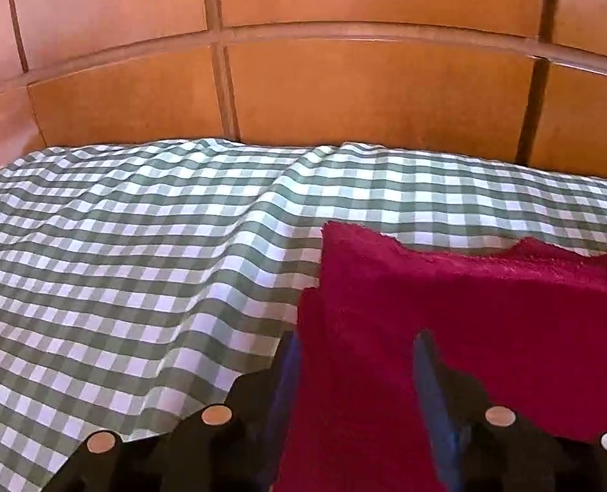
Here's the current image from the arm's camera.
Comparing how far pixel [333, 481] and pixel [71, 173] are from the camera, the farther is pixel [71, 173].
Measured point to point, pixel [69, 448] and pixel [175, 246] are 20.1 cm apart.
Between pixel [570, 269] and pixel [175, 246], the nearer to the camera turns out to be pixel [570, 269].
